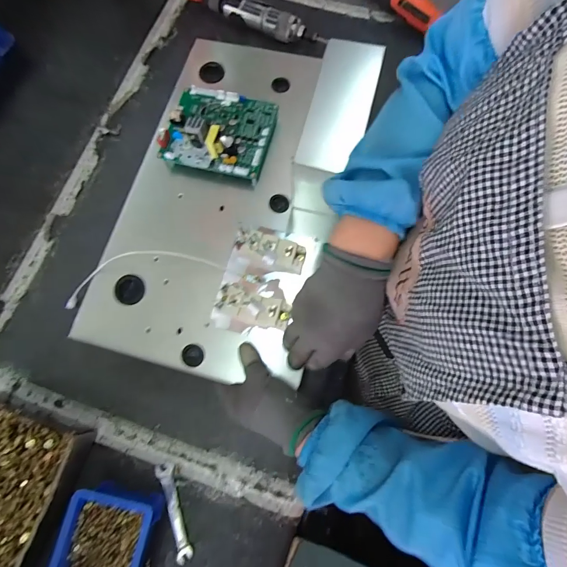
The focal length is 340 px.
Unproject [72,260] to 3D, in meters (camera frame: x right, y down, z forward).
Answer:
(-0.355, -0.039, 0.573)

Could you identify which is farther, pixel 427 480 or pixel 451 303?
pixel 427 480

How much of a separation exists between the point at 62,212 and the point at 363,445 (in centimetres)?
57.8

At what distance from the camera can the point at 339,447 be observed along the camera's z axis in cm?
32.8

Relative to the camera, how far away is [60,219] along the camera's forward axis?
0.564 metres

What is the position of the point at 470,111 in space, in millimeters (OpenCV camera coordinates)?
(124, -114, 226)

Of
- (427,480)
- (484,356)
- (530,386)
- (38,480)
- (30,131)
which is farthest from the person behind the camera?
(30,131)

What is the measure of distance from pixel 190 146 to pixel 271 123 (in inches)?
4.88

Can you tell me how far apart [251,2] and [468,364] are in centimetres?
74.7

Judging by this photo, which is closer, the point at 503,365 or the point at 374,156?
the point at 503,365

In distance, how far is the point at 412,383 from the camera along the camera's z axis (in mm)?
246

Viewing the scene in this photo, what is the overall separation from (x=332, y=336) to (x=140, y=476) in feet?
1.133

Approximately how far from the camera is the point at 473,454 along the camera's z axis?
29.8cm

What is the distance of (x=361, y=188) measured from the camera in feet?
0.991

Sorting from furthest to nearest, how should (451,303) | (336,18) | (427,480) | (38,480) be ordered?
(336,18) > (38,480) > (427,480) > (451,303)

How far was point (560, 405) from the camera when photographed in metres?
0.152

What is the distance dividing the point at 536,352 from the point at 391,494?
0.203 meters

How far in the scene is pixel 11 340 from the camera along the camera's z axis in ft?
1.716

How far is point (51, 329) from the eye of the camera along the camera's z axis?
55.4 centimetres

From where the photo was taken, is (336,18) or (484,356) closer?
(484,356)

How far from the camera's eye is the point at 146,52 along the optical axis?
0.667m

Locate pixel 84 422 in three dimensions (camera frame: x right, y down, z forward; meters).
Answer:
(-0.279, 0.196, 0.480)

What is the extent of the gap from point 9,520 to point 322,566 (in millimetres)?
397
